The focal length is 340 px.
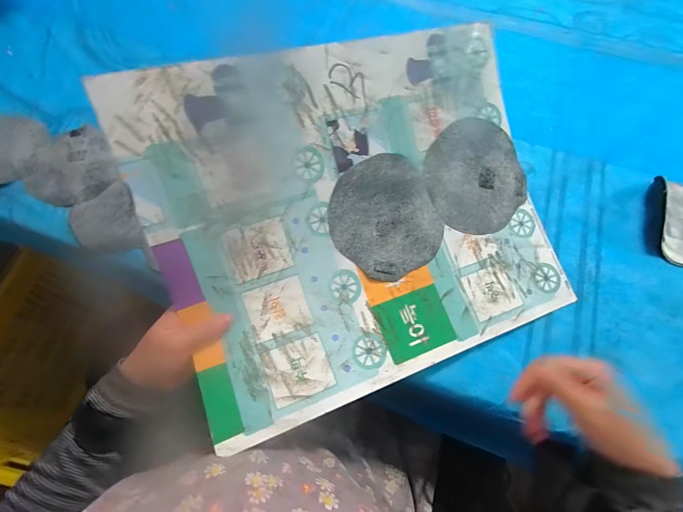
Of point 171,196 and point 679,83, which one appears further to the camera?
point 679,83

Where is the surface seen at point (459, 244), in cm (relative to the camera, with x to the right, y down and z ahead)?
(15.3, -1.5, 44.5)

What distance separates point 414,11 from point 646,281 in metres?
0.66

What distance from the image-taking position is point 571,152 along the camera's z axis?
55.4 centimetres

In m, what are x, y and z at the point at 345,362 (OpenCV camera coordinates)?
(0.004, 0.120, 0.386)

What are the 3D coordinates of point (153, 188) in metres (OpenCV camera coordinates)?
(-0.184, -0.066, 0.334)

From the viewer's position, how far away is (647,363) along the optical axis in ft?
1.38

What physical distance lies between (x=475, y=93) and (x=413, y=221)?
0.19 meters

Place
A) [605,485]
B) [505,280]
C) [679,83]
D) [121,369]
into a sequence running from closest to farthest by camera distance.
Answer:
[605,485] → [121,369] → [505,280] → [679,83]

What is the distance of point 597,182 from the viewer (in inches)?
20.80

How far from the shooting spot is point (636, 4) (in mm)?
739

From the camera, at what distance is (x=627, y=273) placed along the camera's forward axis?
47.1 cm

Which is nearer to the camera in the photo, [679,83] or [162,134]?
[162,134]

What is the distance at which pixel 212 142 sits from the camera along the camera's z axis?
1.150ft

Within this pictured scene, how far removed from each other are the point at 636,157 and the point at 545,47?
11.49 inches

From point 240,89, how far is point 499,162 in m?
0.34

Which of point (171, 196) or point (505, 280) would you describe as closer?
point (171, 196)

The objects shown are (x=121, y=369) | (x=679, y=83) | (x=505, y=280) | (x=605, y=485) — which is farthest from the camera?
(x=679, y=83)

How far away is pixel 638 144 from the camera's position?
21.77 inches

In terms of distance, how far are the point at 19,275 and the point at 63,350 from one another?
291 millimetres

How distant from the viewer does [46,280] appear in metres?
0.92

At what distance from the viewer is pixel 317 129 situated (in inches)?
15.35

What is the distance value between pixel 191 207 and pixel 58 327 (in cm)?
96.8
